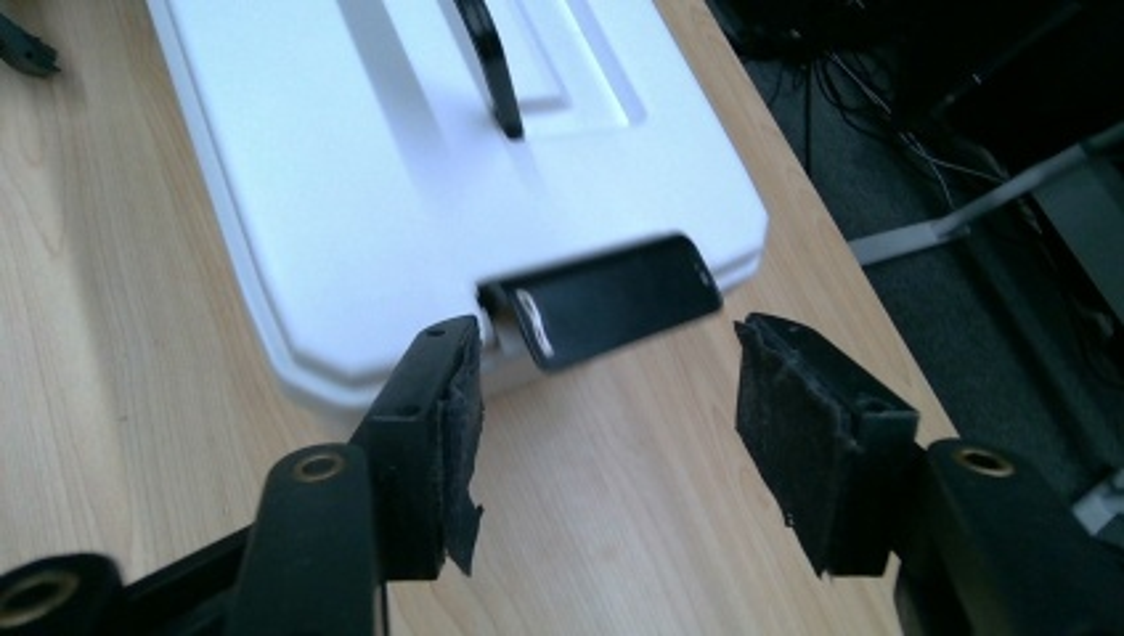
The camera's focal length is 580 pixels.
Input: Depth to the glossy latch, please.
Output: 0.156 m
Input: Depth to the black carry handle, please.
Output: 0.161 m
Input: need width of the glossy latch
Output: 0.027 m
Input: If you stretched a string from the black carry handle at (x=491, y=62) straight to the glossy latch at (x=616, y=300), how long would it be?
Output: 0.075 m
